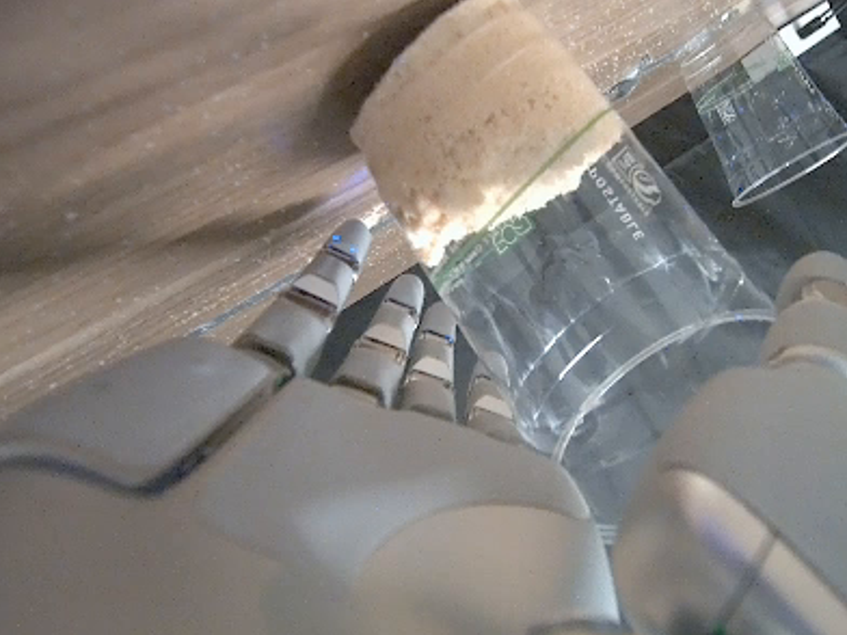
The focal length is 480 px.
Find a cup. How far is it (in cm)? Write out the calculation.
Position in the image: (778, 130)
Endpoints: (700, 51), (801, 175)
Span in the image = sqrt((801 - 700)^2 + (175 - 51)^2) = 160 px
Real span ≈ 12.8 cm
Distance from the camera = focal length * real span / span in the image = 480 * 12.8 / 160 = 38.4 cm
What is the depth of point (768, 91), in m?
0.37
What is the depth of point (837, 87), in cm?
83.3
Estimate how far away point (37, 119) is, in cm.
7.9
